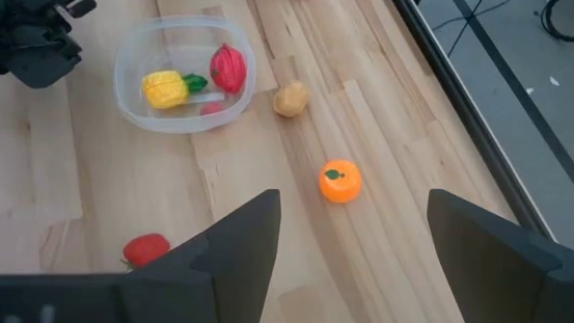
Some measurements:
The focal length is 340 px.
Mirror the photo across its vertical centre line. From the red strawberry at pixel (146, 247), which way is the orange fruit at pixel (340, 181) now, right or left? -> left
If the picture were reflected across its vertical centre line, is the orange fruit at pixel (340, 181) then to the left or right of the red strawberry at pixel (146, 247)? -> left
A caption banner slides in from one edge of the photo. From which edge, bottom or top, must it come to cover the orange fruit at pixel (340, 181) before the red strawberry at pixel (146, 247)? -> top
